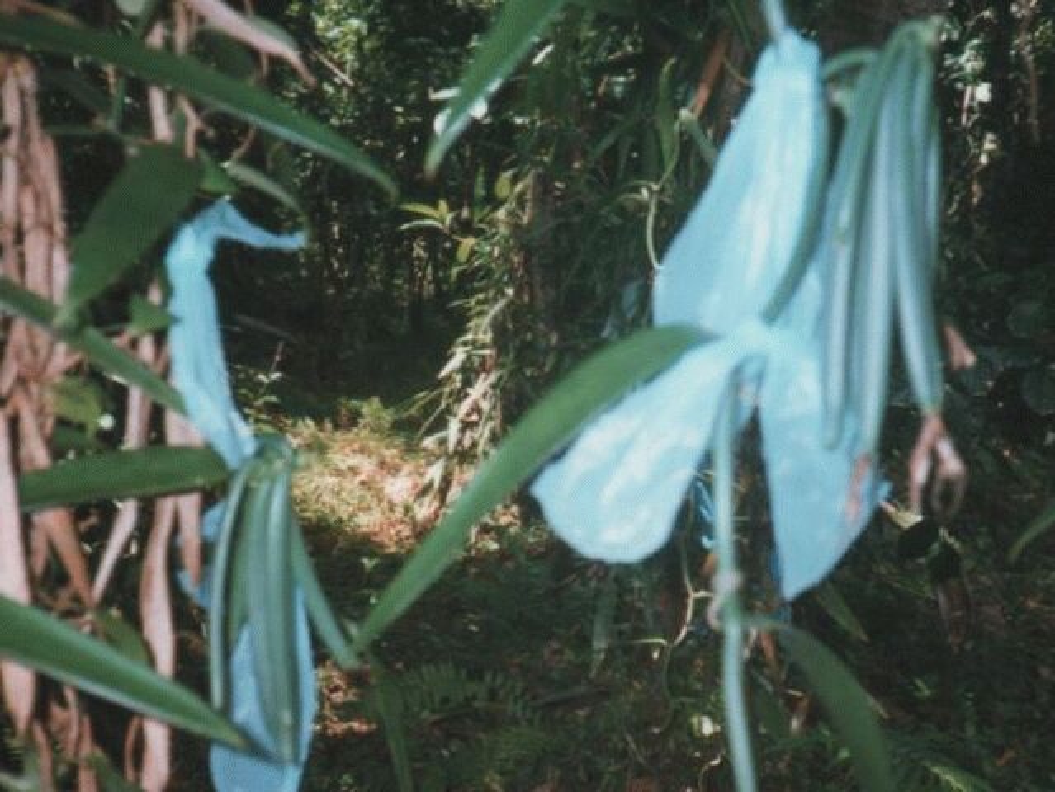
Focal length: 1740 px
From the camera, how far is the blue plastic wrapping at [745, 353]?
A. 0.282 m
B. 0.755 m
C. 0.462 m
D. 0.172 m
B
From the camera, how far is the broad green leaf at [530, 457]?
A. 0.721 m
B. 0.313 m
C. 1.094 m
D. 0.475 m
A
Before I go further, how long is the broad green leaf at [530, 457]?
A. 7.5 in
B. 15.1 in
A
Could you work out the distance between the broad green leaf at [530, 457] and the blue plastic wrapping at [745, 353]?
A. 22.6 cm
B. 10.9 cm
B
